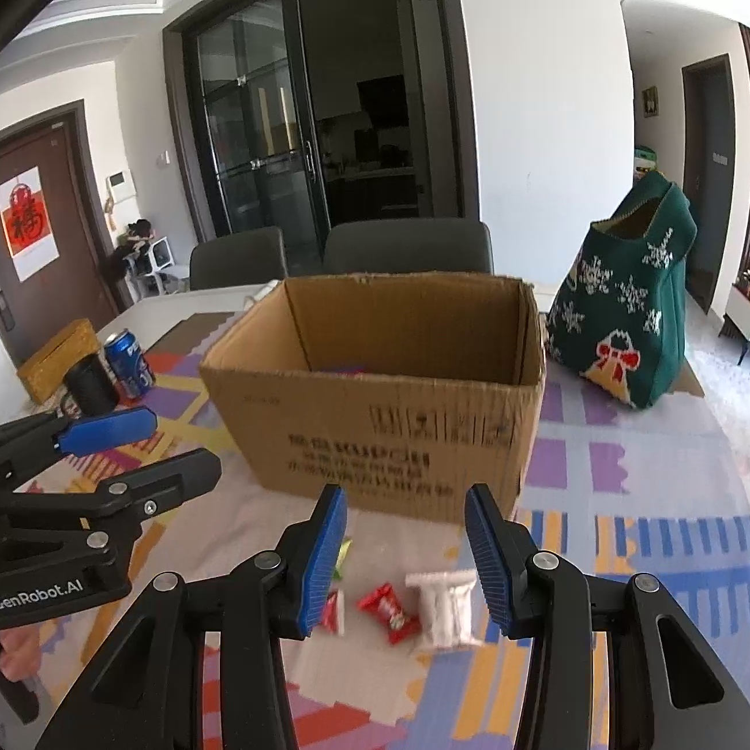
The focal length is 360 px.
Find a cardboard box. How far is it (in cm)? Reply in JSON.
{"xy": [382, 416], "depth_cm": 20.4}
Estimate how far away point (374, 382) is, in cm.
18.7
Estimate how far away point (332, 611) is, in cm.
22.3
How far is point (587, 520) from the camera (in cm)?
26.0
